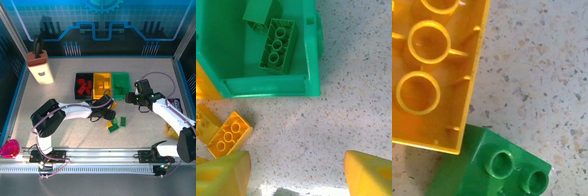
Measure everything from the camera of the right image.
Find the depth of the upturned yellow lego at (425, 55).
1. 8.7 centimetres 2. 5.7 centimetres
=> 1.
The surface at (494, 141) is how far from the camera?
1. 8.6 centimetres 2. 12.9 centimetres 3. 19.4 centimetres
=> 1.
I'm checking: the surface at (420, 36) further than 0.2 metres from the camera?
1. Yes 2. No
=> 2.
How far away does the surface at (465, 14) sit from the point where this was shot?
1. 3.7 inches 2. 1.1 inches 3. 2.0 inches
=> 1.
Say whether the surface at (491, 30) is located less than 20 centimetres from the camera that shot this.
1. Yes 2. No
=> 1.
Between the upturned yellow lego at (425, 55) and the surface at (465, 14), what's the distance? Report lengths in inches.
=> 0.8 inches.
